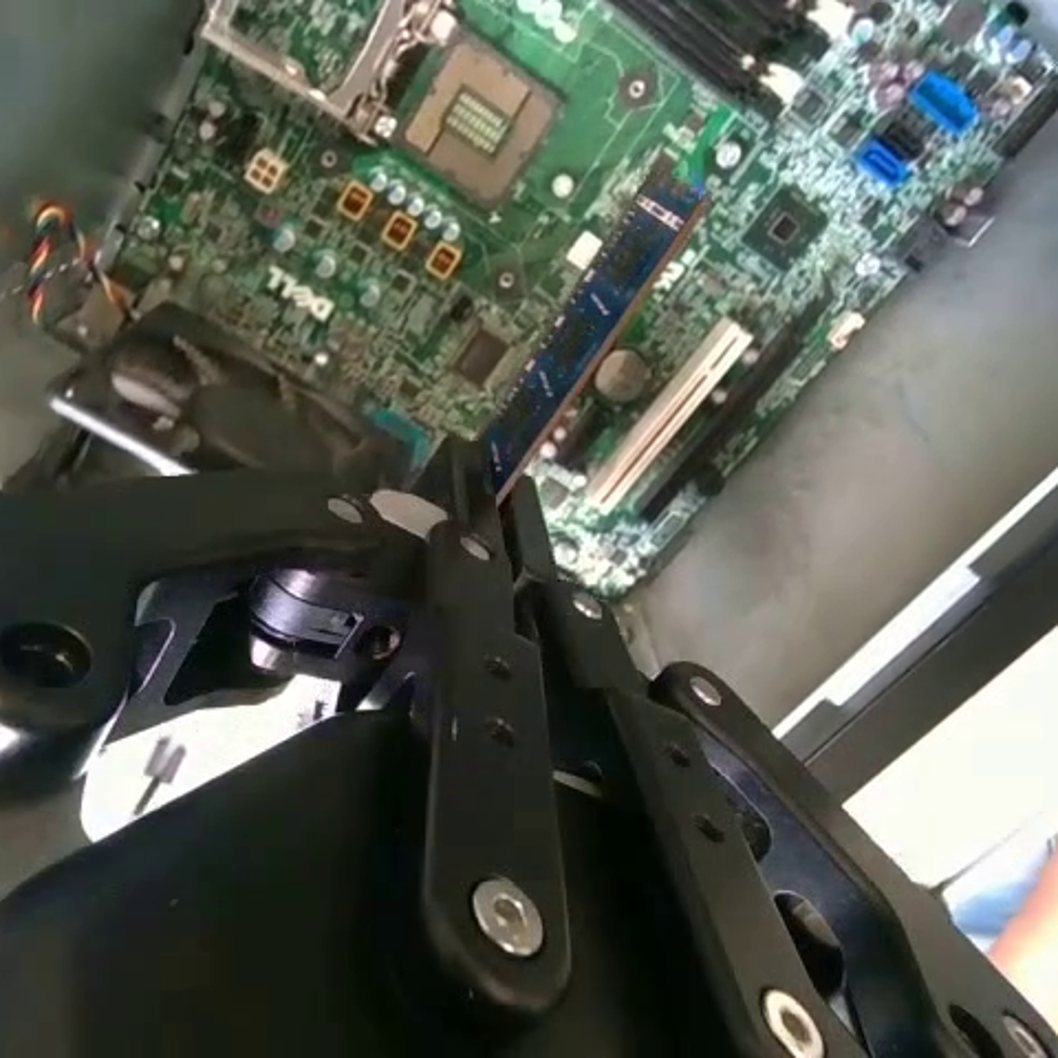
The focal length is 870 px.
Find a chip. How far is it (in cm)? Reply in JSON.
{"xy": [483, 115], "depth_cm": 29.3}
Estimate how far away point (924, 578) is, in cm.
24.2
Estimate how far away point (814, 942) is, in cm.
9.3
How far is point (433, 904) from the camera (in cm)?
6.1
